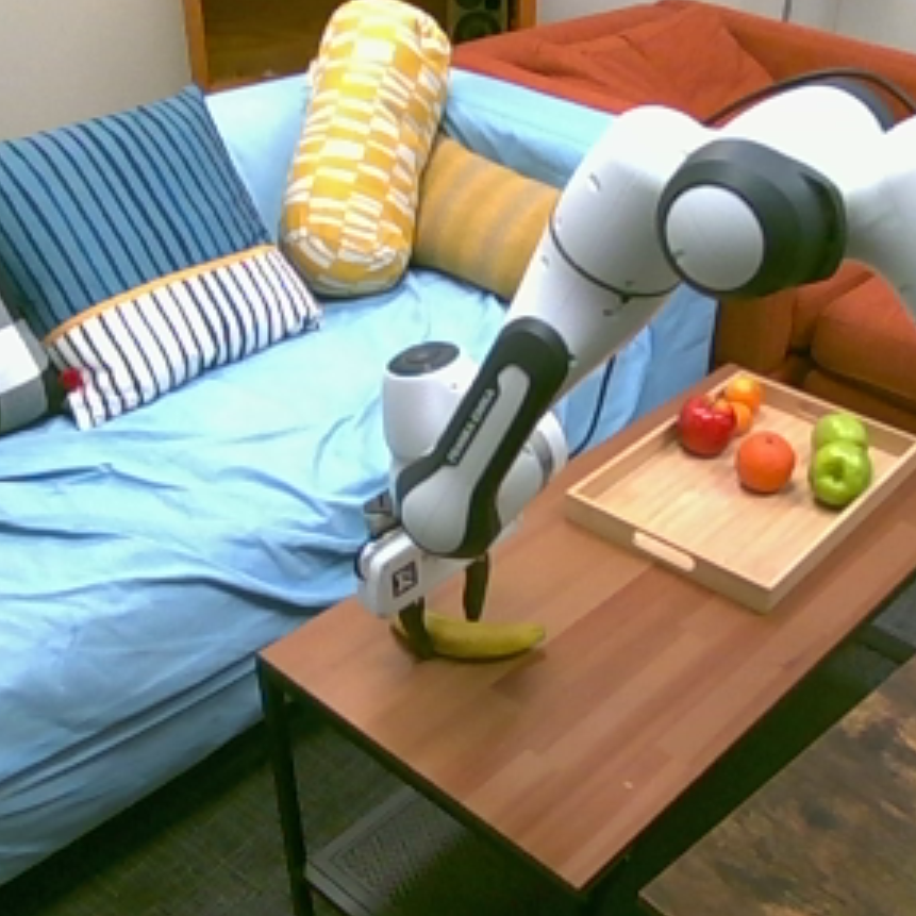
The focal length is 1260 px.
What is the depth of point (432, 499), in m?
1.067
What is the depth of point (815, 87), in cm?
86.1
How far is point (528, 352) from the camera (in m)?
0.972
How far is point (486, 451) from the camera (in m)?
1.029
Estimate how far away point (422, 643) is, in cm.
131.3
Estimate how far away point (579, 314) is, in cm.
96.3
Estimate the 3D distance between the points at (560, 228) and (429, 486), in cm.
24.6
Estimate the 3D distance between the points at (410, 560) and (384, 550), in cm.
3.4
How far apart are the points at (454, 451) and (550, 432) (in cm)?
13.0
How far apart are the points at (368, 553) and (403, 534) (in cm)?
4.4
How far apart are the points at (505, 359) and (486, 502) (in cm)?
13.2
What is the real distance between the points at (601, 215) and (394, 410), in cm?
31.7
